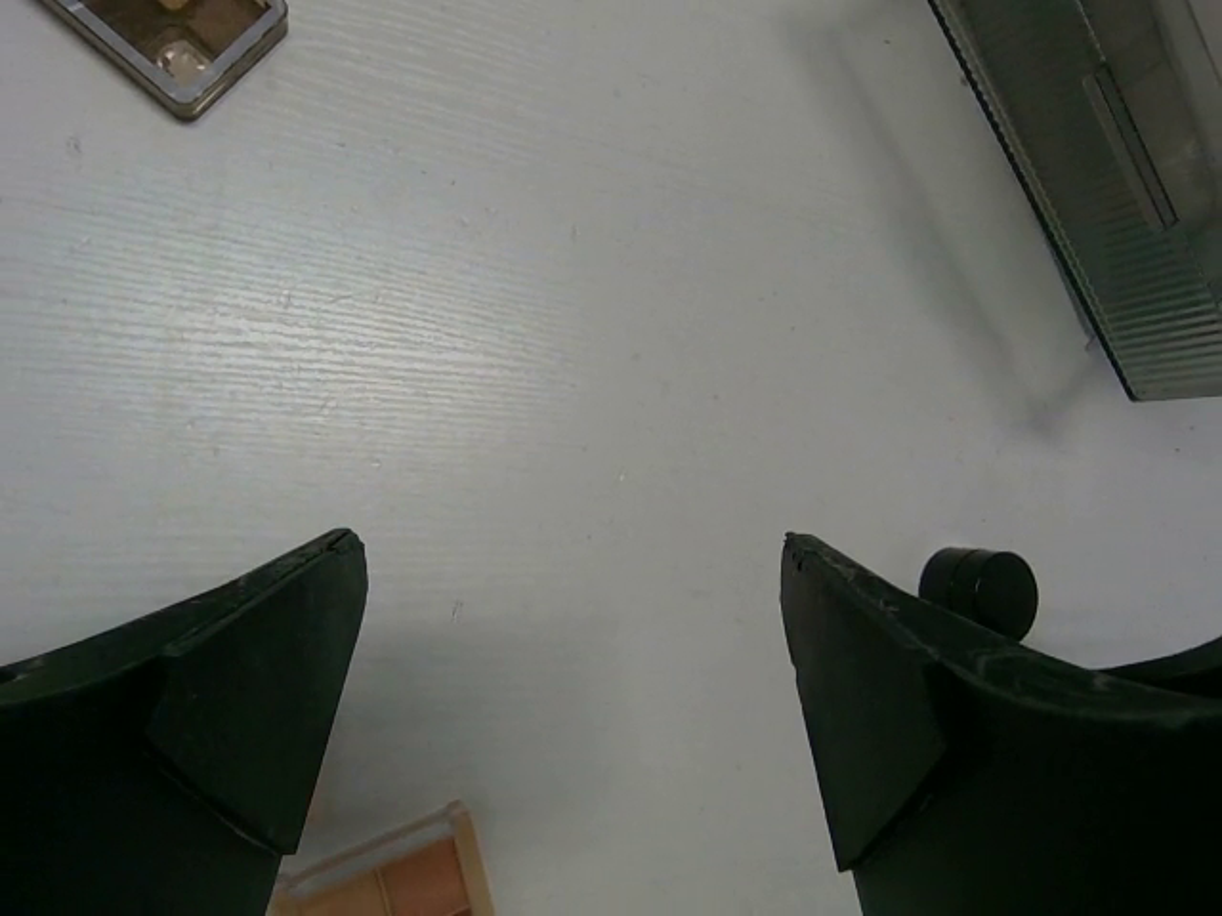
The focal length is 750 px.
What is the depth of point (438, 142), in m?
0.274
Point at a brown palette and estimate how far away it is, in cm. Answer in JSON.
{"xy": [392, 873], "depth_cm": 25.5}
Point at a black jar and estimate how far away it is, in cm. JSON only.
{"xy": [976, 582], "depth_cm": 34.3}
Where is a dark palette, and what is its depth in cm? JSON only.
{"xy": [176, 42], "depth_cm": 23.3}
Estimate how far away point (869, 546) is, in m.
0.356
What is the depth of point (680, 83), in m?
0.319
